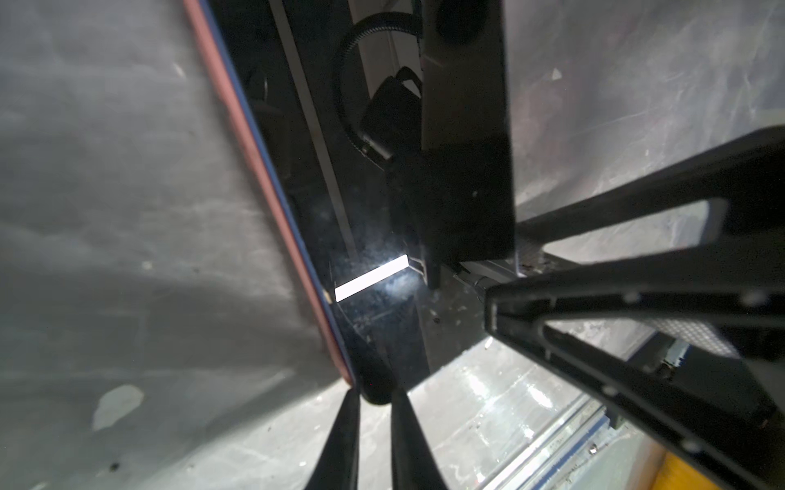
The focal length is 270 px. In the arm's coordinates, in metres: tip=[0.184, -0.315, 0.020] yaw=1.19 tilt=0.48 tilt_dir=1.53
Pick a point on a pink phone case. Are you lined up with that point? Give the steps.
Pink phone case: at (254, 170)
Where the gripper would land: (374, 405)
Error right in the picture: about -0.028 m
Error up in the picture: about 0.074 m
Picture right, in the arm's axes = (cos(yaw), sin(yaw)) = (cos(1.19), sin(1.19)) = (0.372, 0.928)
Picture up, in the arm's axes = (-sin(yaw), cos(yaw)) = (-0.928, 0.372)
Move = error right * picture right + error up * picture up = -0.028 * (0.372, 0.928) + 0.074 * (-0.928, 0.372) = (-0.079, 0.002) m
Target = tip + move = (0.184, -0.315) + (-0.079, 0.002) = (0.105, -0.313) m
Distance to move = sqrt((-0.079)^2 + 0.002^2) = 0.079 m
Lined up (within 0.02 m)? 0.079 >= 0.02, so no
